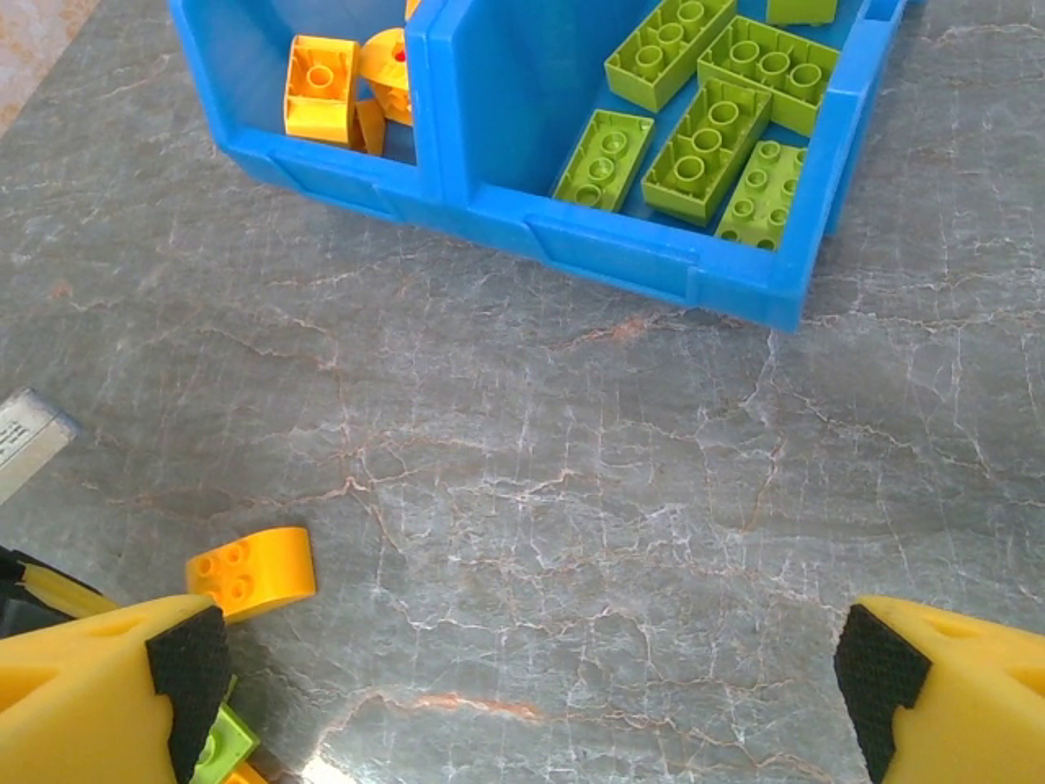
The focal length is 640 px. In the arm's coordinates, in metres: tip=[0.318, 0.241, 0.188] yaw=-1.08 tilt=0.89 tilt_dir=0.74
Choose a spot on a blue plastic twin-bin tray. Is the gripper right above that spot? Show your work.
Blue plastic twin-bin tray: pixel (653, 270)
Going straight down, the gripper lands at: (663, 641)
Error right in the picture ≈ 0.013 m
Error up in the picture ≈ 0.136 m
Picture right, in the arm's axes = (cos(yaw), sin(yaw)) = (cos(-1.08), sin(-1.08)) = (0.471, -0.882)
Picture up, in the arm's axes = (-sin(yaw), cos(yaw)) = (0.882, 0.471)
Move = error right × picture right + error up × picture up = 0.013 × (0.471, -0.882) + 0.136 × (0.882, 0.471) = (0.126, 0.053) m
Goal = tip + move = (0.318, 0.241) + (0.126, 0.053) = (0.444, 0.294) m
Distance to move = √(0.126² + 0.053²) = 0.137 m
Lined up (within 0.02 m)? 0.137 ≥ 0.02, so no
